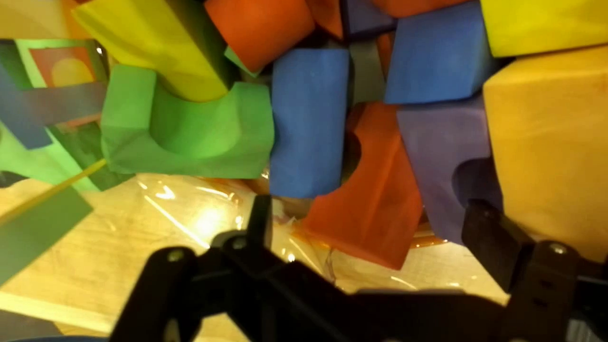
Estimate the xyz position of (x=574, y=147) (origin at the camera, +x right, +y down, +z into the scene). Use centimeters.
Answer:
(8.5, -0.8, 11.0)

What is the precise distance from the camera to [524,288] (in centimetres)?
8.8

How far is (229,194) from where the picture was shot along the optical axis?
0.238 meters

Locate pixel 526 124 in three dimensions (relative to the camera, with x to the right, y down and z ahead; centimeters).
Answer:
(7.4, -1.6, 11.7)

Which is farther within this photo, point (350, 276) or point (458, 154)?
point (350, 276)

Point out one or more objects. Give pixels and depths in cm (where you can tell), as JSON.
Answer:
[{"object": "yellow block", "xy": [147, 38]}, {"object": "blue block", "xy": [308, 123], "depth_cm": 16.1}, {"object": "orange block", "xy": [380, 204], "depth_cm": 15.9}, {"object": "purple block", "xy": [441, 137], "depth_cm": 14.0}, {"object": "green arch block", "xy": [190, 152]}, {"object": "amber block", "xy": [546, 152], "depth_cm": 11.6}]

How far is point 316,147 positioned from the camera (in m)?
0.164

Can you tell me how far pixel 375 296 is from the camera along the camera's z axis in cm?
9.5

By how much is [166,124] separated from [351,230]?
102 millimetres

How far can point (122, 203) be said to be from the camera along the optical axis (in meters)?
0.253

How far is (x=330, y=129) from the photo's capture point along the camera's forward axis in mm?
162

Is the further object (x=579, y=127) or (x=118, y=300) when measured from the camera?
(x=118, y=300)

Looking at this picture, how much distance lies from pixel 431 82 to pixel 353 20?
48 millimetres

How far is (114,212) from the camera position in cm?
25.6

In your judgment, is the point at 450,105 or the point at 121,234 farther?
the point at 121,234

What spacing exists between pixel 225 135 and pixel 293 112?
0.035 m

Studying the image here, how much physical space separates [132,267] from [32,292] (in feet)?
0.311

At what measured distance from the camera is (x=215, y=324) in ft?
0.881
